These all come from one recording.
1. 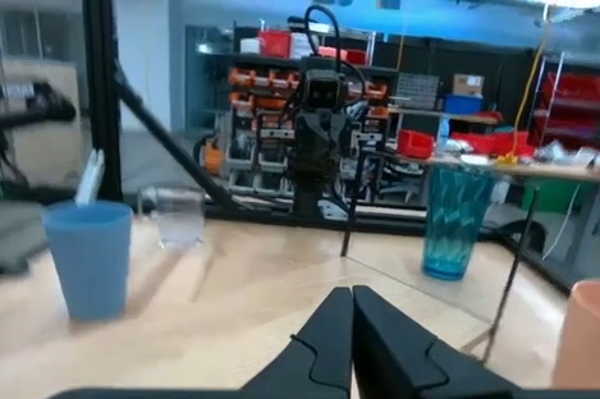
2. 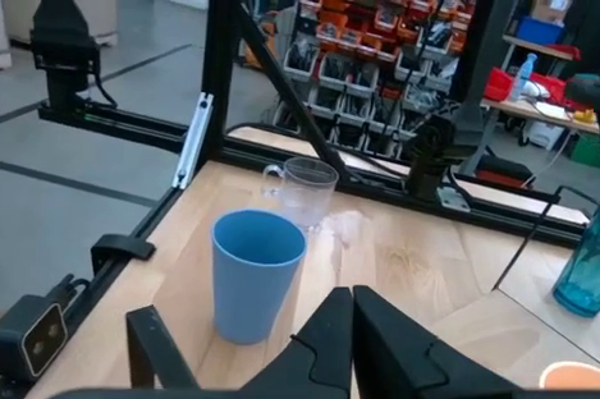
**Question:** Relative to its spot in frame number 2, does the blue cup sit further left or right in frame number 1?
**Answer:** left

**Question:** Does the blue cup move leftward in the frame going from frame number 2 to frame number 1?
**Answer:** yes

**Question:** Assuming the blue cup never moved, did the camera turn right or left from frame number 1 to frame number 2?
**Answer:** left

